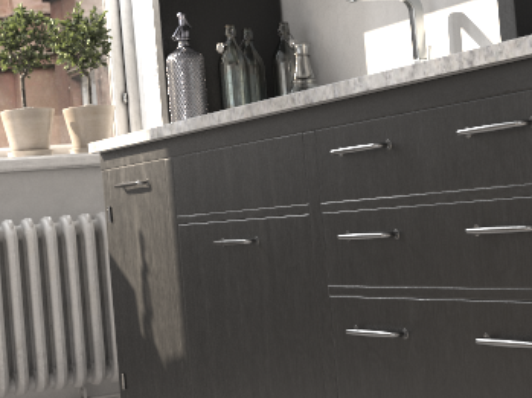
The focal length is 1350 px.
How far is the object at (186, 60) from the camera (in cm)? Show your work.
Edges: (180, 12), (189, 118)
Real size ≈ 30.5 cm
Apparent size = √((189 - 180)² + (118 - 12)²) = 106 px
Depth = focal length · real size / apparent size = 1350 · 30.5 / 106 = 388.4 cm
